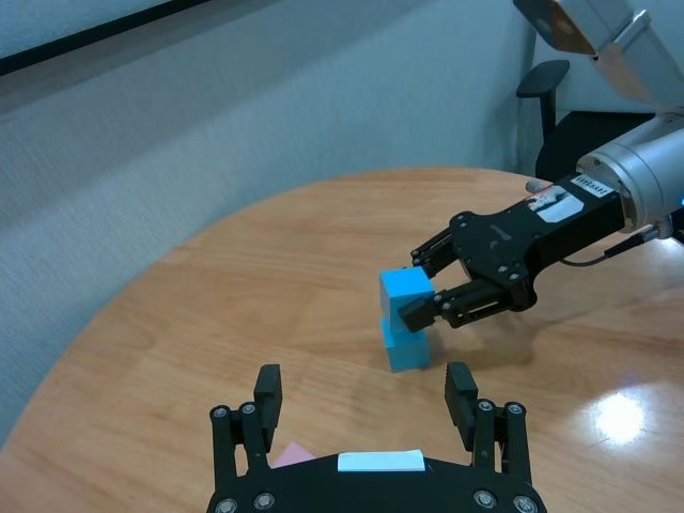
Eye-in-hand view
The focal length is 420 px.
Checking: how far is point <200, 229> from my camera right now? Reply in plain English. Approximately 56.3 centimeters.
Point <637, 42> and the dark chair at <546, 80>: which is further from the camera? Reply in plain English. The dark chair at <546, 80>, it's more distant.
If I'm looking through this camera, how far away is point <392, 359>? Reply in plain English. The depth is 30.8 centimeters.
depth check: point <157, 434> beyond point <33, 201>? no
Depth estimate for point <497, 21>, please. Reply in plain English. Maybe 104.4 centimeters.
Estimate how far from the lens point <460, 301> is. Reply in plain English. The depth is 25.0 centimeters.
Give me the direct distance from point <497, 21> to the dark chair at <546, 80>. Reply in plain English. approx 19.4 centimeters
